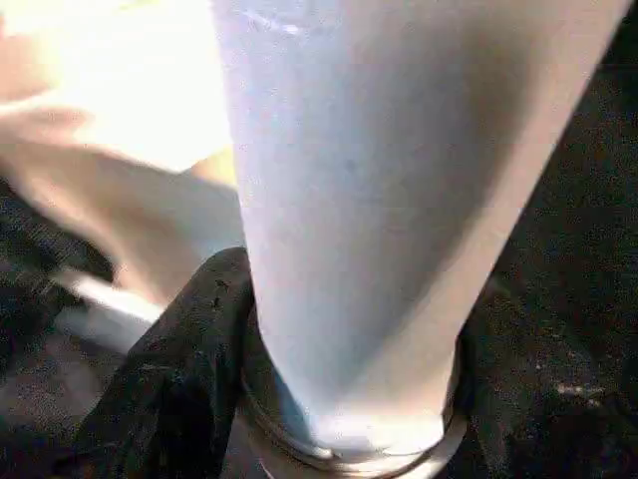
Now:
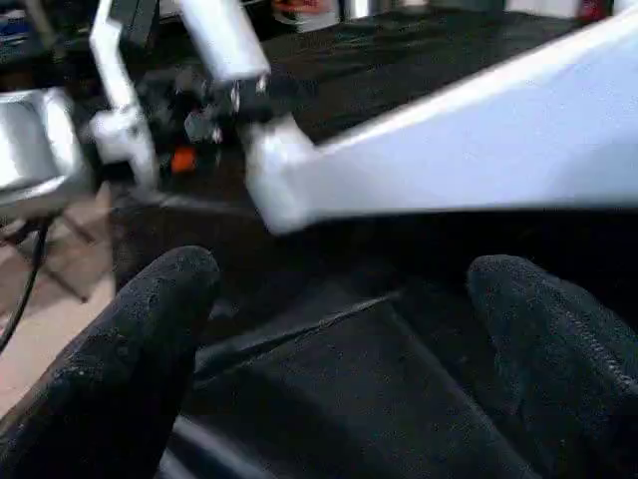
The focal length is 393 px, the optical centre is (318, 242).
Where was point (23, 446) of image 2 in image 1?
on the gripper
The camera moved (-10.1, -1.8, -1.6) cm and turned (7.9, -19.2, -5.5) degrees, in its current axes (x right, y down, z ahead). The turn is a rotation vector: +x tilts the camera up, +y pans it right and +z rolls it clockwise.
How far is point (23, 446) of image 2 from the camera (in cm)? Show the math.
In image 1: it moves with the camera, so can't triangulate
Depth ≈ 5.1 cm
